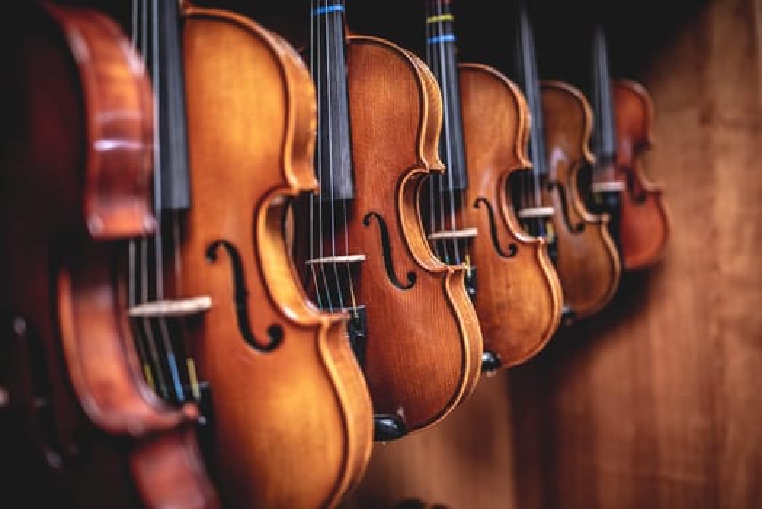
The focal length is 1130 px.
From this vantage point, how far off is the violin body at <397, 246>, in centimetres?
About 105.4 cm.
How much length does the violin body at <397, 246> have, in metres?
About 0.370 m.
